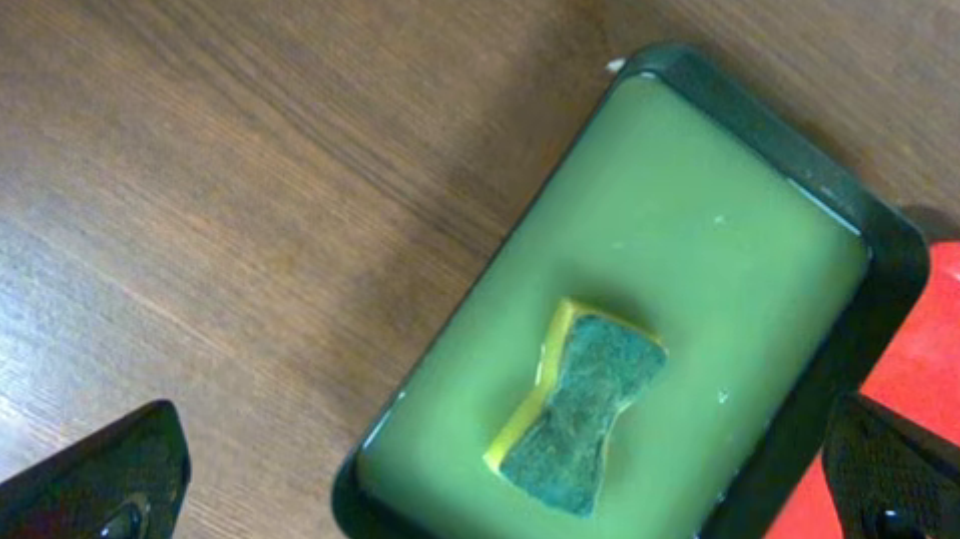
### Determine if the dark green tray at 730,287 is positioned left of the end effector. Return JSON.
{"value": false}

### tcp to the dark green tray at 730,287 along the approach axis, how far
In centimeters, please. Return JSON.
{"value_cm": 22.0}

